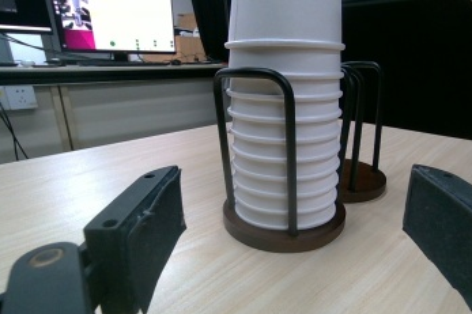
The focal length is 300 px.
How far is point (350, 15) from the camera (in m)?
0.880
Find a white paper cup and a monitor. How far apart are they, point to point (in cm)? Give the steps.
White paper cup: at (272, 18), depth ≈ 18.0 cm
Monitor: at (120, 27), depth ≈ 161.7 cm
Difference across the image ≈ 104.1 cm
Depth difference = 161.7 − 18.0 = 143.7 cm
Straight-line distance = √(difference across the image² + depth difference²) = √(104.1² + 143.7²) = 177.4 cm
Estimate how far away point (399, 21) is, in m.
0.780
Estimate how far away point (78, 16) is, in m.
1.474
